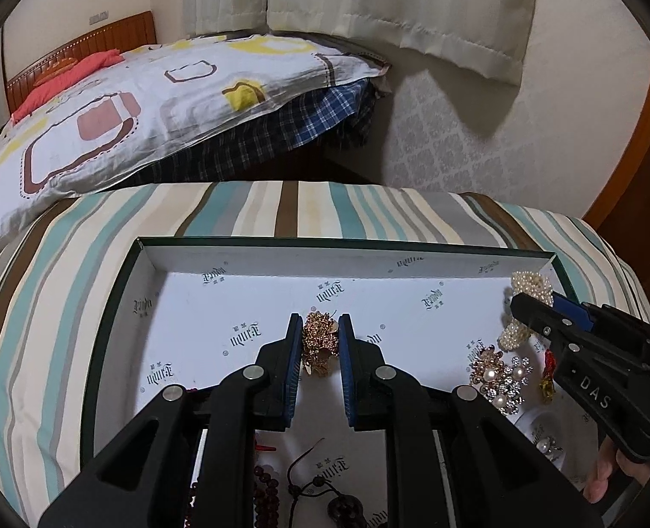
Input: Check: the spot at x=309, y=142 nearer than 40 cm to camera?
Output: No.
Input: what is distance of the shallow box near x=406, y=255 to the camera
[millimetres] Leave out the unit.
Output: 161
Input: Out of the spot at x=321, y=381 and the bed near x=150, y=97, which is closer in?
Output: spot at x=321, y=381
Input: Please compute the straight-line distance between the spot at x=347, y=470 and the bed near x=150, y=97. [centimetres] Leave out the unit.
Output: 59.5
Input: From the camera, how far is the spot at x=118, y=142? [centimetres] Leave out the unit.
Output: 29.1
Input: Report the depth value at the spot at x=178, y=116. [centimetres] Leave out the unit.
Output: 35.2
